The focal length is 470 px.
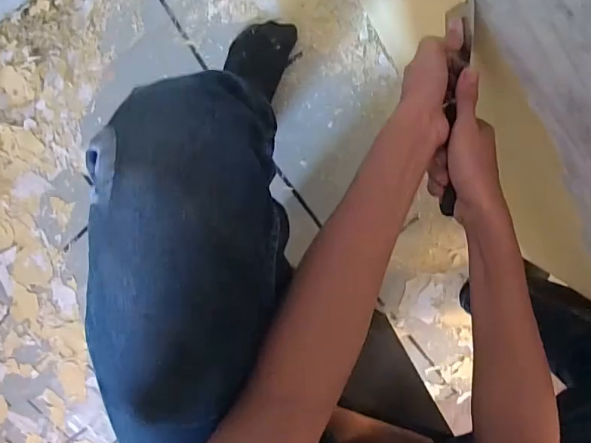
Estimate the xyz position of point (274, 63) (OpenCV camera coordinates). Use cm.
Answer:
(-3.9, -24.0, 68.7)

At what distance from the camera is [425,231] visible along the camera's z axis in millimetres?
832

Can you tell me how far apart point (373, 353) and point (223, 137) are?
1.777 feet

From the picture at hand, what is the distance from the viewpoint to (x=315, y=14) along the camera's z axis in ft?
2.289

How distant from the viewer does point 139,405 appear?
0.270 meters

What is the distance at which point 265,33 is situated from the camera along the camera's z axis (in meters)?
0.694

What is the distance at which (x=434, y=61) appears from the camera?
0.375 meters

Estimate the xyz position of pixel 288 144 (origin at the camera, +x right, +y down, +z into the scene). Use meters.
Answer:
(-0.013, -0.126, 0.766)

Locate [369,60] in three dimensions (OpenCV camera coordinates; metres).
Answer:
(0.116, -0.264, 0.725)

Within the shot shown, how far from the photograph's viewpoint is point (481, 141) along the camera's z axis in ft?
1.265

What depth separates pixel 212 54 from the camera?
71.0 centimetres

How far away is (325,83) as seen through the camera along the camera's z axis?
0.736 metres

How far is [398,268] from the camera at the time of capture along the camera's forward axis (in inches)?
33.52
